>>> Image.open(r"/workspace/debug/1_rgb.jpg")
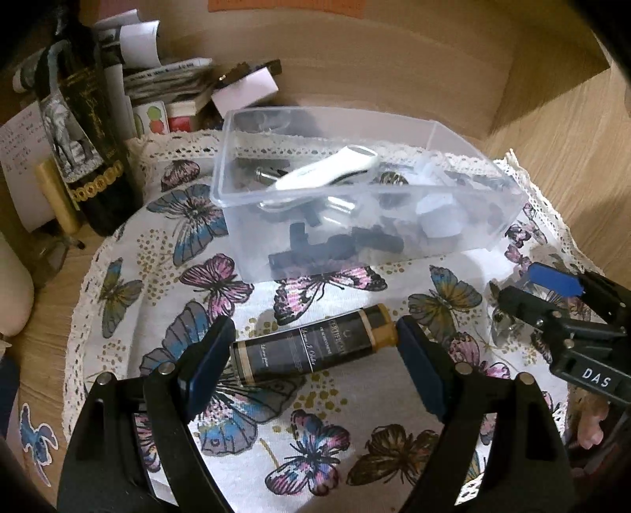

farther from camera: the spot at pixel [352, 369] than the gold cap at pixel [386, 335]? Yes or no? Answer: Yes
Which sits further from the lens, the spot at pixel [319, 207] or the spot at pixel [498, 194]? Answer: The spot at pixel [498, 194]
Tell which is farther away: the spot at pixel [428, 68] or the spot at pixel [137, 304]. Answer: The spot at pixel [428, 68]
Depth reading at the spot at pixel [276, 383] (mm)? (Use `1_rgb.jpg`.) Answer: Roughly 119 millimetres
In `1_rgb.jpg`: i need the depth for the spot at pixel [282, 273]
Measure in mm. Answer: Roughly 157 millimetres
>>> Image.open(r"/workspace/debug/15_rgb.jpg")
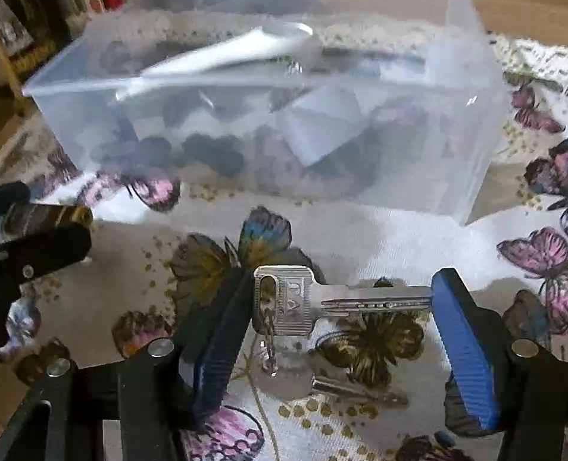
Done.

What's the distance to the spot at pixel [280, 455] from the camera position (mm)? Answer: Roughly 120 millimetres
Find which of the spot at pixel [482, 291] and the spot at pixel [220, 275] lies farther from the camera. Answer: The spot at pixel [220, 275]
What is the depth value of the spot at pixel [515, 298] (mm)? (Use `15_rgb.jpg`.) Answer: Roughly 137 millimetres
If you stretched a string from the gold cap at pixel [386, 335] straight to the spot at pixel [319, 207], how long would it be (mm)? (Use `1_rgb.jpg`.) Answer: Roughly 70 millimetres
